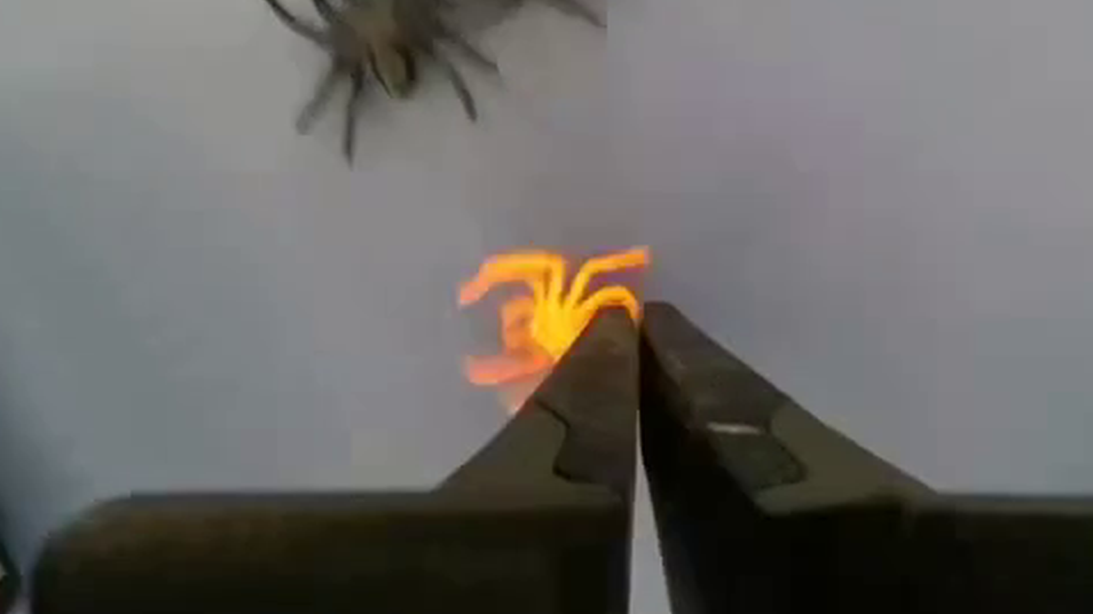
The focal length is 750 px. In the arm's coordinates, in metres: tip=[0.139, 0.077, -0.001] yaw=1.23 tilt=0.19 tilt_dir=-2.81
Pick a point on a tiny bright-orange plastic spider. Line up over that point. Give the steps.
Tiny bright-orange plastic spider: pixel (544, 315)
Where the gripper would land: (641, 333)
Error right in the image ≈ -0.015 m
Error up in the image ≈ 0.002 m
Image right, in the arm's axes = (cos(yaw), sin(yaw)) = (cos(1.23), sin(1.23)) = (0.334, 0.942)
Image up, in the arm's axes = (-sin(yaw), cos(yaw)) = (-0.942, 0.334)
Move = error right × image right + error up × image up = -0.015 × (0.334, 0.942) + 0.002 × (-0.942, 0.334) = (-0.007, -0.013) m
New position = tip + move = (0.139, 0.077) + (-0.007, -0.013) = (0.132, 0.064) m
Length of the move = √((-0.007)² + (-0.013)²) = 0.015 m
Lined up before moving (within 0.02 m)? 0.015 < 0.02, so yes
